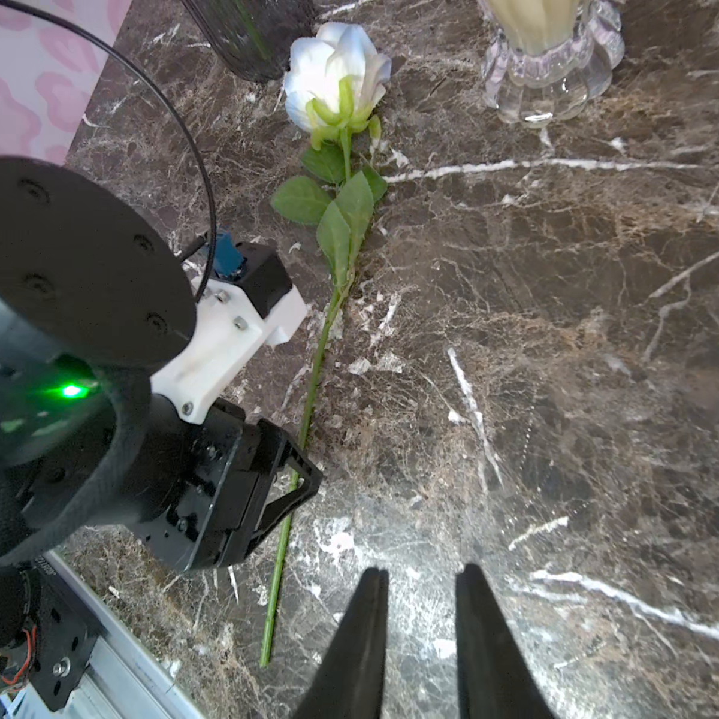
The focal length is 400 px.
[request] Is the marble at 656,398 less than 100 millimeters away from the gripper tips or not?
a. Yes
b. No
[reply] b. No
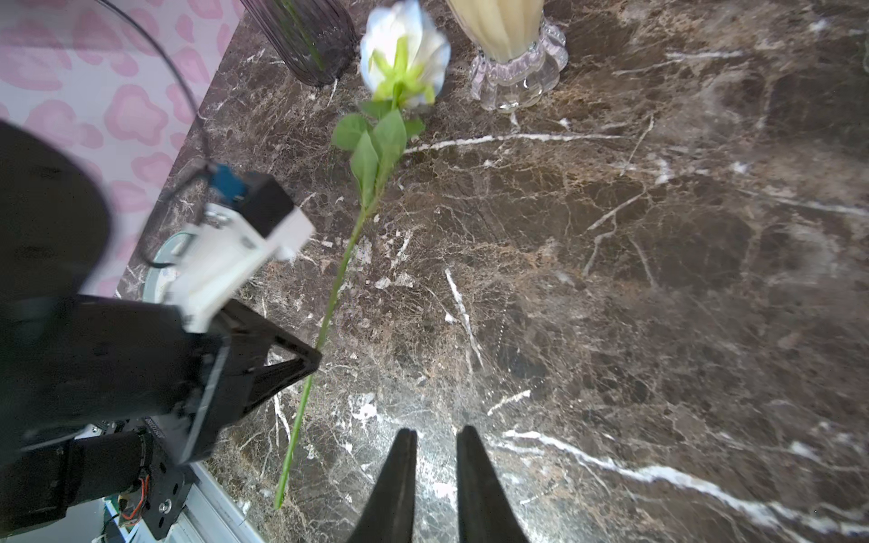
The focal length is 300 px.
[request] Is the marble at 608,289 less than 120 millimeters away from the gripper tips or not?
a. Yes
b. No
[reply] b. No
